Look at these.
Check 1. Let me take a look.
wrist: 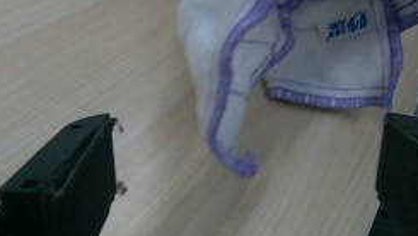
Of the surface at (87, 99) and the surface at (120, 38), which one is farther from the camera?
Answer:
surface at (120, 38)
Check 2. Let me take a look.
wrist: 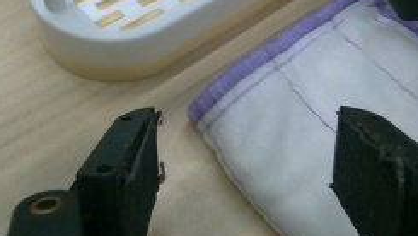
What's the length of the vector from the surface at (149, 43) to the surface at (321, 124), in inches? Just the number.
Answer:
2.9
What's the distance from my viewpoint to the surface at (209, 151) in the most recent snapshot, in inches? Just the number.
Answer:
5.5
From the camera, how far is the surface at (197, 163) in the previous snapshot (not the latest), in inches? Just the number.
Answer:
6.4
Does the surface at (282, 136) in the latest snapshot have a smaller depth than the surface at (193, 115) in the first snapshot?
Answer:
Yes.
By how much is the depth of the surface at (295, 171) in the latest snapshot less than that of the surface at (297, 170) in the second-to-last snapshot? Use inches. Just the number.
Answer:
1.6
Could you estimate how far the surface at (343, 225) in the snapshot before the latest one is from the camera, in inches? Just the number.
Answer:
6.5
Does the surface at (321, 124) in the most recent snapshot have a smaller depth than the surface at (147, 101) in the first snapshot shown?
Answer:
Yes.
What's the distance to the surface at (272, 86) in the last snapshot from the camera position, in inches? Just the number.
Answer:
6.0
